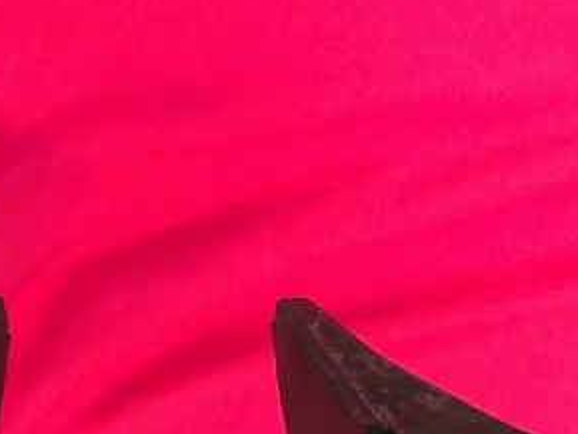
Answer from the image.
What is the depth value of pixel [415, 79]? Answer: Approximately 268 millimeters.
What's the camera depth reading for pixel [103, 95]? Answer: It's roughly 236 millimeters from the lens.
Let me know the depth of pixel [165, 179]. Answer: It's roughly 248 millimeters from the lens.
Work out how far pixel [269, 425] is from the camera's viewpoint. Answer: 280 millimeters or so.
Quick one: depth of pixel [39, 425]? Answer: About 251 millimeters.
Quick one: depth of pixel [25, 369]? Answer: The camera is 246 millimeters from pixel [25, 369].
